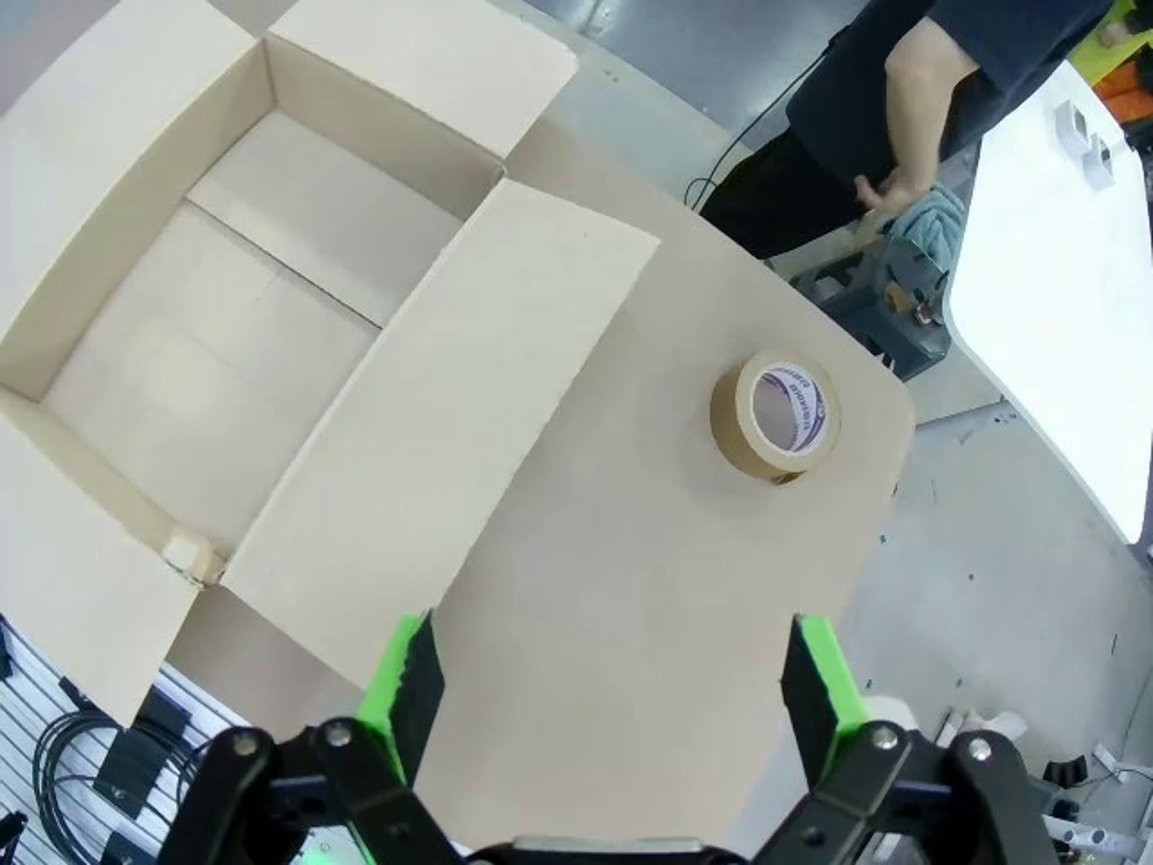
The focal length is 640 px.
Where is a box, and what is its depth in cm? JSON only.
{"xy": [298, 332], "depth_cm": 48.0}
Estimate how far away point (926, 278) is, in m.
1.34
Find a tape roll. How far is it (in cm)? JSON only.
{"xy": [775, 413], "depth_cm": 58.5}
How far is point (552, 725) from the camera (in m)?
0.48
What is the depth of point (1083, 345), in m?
0.80
